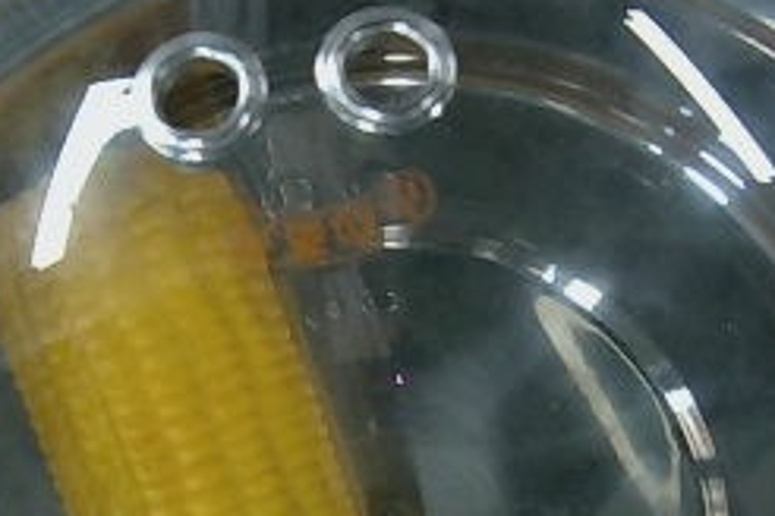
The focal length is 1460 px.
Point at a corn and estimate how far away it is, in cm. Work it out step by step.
Position in the image: (155, 353)
Edge pixels: (46, 453), (308, 353)
Apparent span = sqrt((308 - 46)^2 + (453 - 353)^2) = 280 px
True span ≈ 4.6 cm
Distance from the camera = focal length * true span / apparent span = 1460 * 4.6 / 280 = 24.0 cm
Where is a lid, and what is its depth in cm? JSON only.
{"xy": [344, 177], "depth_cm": 23.4}
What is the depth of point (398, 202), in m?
0.24
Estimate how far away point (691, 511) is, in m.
0.25
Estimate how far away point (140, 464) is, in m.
0.22
